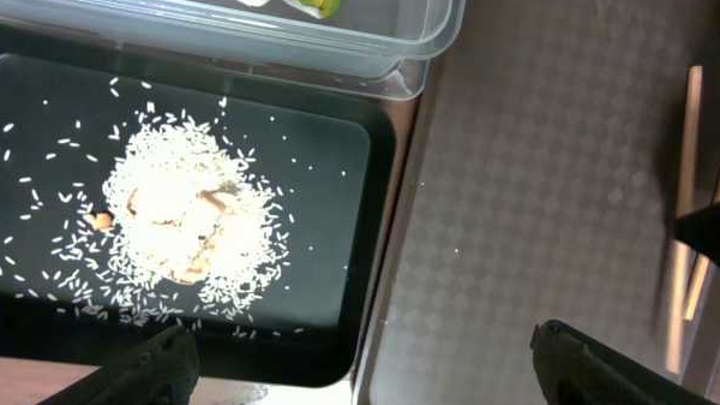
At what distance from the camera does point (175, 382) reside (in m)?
0.088

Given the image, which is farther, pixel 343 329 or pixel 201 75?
pixel 343 329

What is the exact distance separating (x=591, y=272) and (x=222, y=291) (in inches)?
11.28

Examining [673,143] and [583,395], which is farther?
[673,143]

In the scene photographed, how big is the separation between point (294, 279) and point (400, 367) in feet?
0.351

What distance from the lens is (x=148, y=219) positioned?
261 mm

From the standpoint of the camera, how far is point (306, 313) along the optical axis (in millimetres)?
285

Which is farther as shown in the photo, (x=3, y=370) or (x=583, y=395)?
(x=3, y=370)

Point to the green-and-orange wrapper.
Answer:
(311, 0)

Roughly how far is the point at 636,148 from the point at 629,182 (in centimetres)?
2.7

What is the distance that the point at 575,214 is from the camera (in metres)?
0.305

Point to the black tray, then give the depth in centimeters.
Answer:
(334, 218), 28.1 centimeters

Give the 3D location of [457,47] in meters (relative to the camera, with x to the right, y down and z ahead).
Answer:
(0.070, -0.111, 0.281)

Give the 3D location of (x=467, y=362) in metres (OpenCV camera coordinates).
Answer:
(0.085, 0.126, 0.305)

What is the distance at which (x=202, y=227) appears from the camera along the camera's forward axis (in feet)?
0.864

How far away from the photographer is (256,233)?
0.896ft

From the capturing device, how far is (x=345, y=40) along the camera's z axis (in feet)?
0.565

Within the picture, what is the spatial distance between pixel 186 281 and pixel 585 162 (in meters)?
0.310

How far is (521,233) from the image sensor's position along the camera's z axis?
301mm
